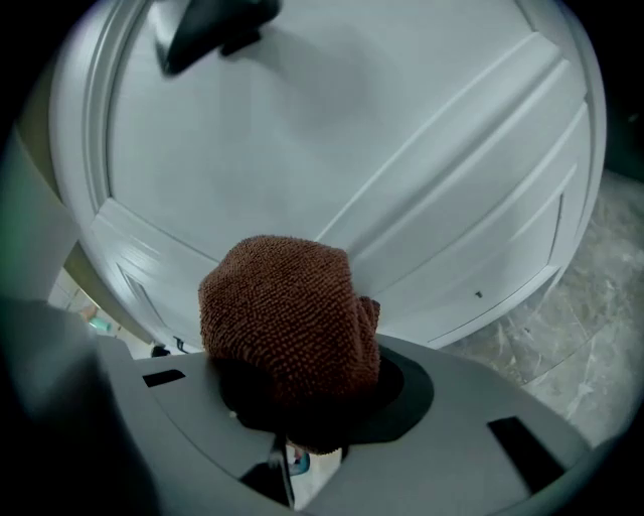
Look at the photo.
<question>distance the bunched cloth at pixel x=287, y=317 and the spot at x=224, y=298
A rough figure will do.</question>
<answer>about 43 millimetres</answer>
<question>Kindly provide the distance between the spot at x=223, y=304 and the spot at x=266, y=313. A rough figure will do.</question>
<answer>about 30 millimetres</answer>
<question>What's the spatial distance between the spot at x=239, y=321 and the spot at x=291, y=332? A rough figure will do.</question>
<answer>about 29 millimetres</answer>
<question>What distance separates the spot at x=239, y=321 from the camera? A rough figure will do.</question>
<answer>about 72 millimetres</answer>
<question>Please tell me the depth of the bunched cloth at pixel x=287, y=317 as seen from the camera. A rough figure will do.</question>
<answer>about 75 millimetres</answer>
